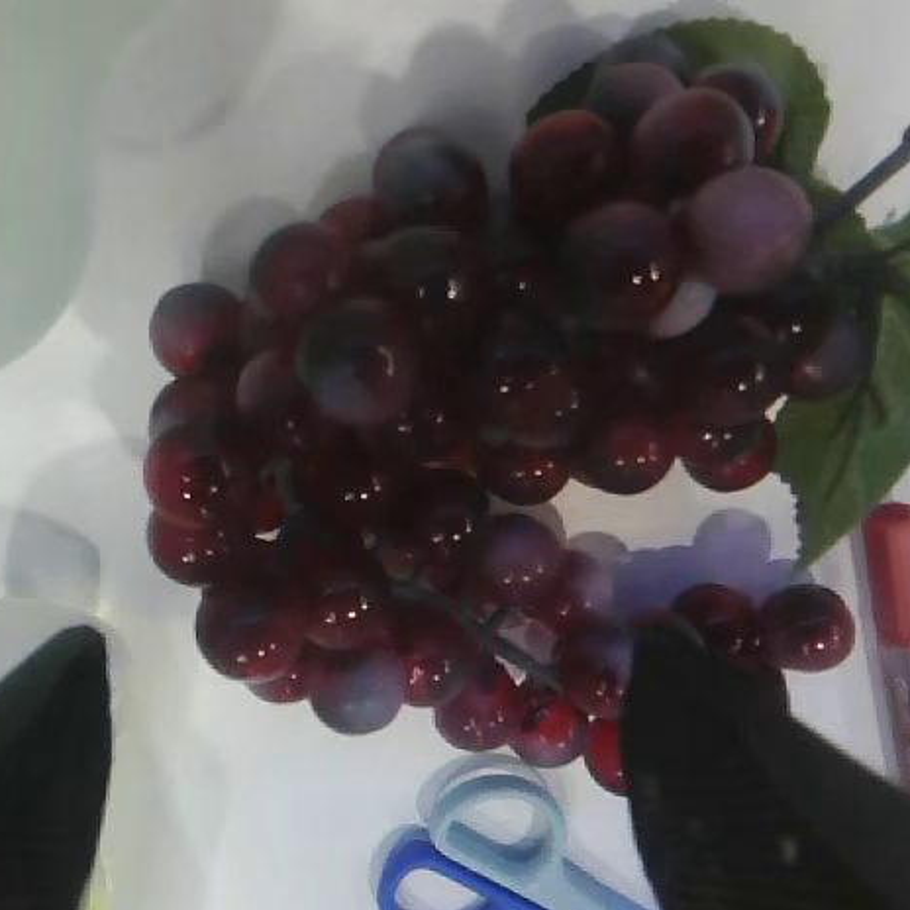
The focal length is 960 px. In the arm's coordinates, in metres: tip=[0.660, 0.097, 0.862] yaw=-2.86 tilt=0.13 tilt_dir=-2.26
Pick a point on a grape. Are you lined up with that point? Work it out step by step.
Grape: pixel (750, 220)
Where the gripper would land: (334, 536)
Offset right in the image ≈ 0.057 m
Offset up in the image ≈ 0.056 m
Image right, in the arm's axes = (cos(yaw), sin(yaw)) = (cos(-2.86), sin(-2.86)) = (-0.961, -0.278)
Image up, in the arm's axes = (-sin(yaw), cos(yaw)) = (0.278, -0.961)
Move = offset right × image right + offset up × image up = 0.057 × (-0.961, -0.278) + 0.056 × (0.278, -0.961) = (-0.039, -0.070) m
Target = tip + move = (0.660, 0.097) + (-0.039, -0.070) = (0.621, 0.027) m
Length of the move = √((-0.039)² + (-0.070)²) = 0.080 m
Lined up (within 0.02 m)? 0.080 ≥ 0.02, so no
